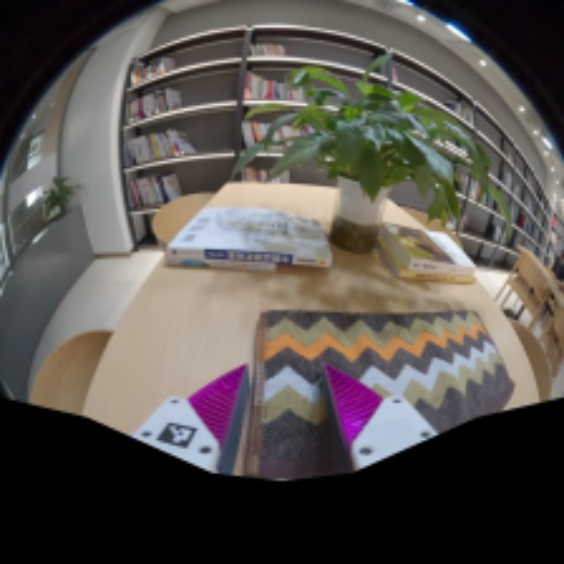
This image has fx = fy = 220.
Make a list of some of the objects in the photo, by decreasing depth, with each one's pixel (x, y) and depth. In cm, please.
- white book: [172, 187]; 162.9 cm
- wooden chair: [419, 215]; 77.6 cm
- wooden chair: [174, 215]; 64.3 cm
- white book: [222, 232]; 35.7 cm
- yellow book: [396, 268]; 34.3 cm
- zigzag patterned cloth: [446, 366]; 18.0 cm

